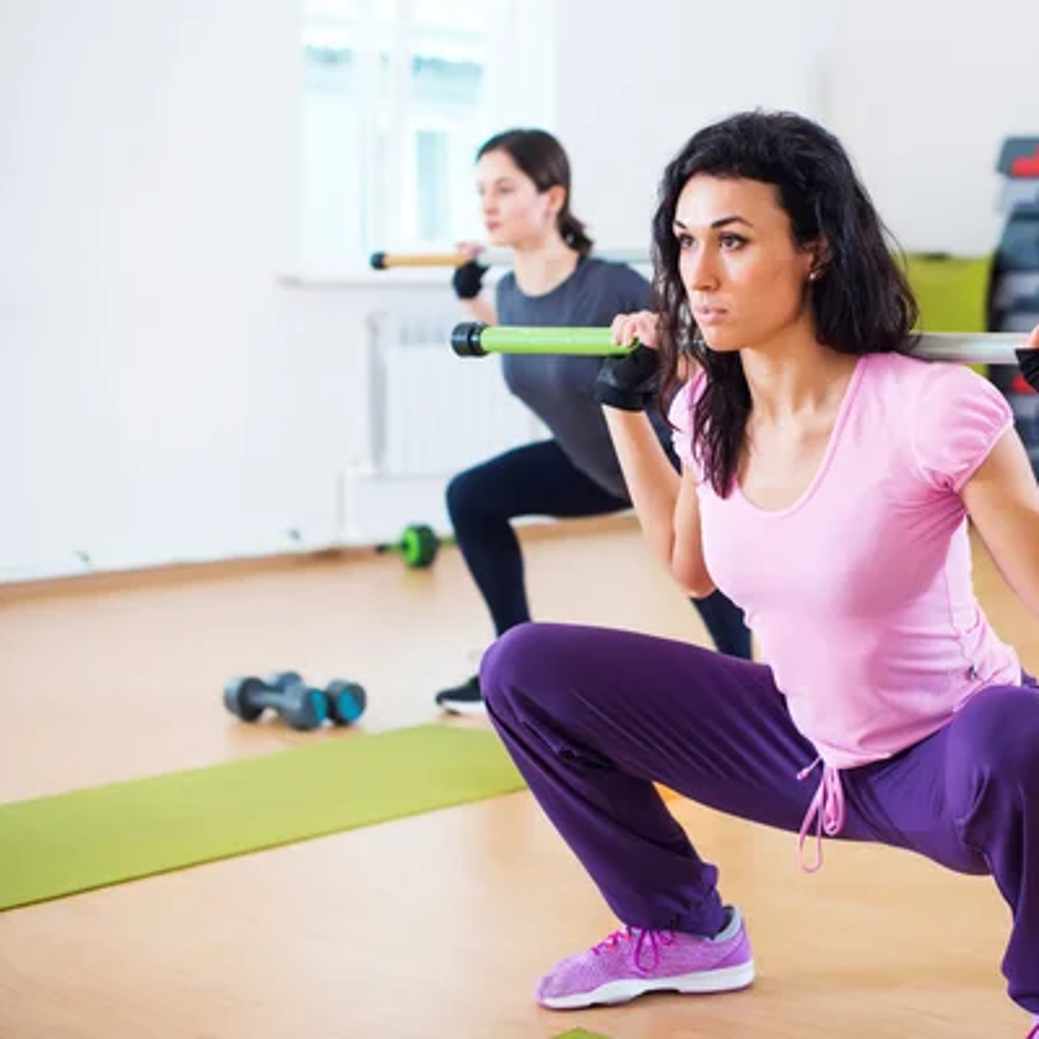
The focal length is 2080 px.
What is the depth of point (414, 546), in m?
5.926
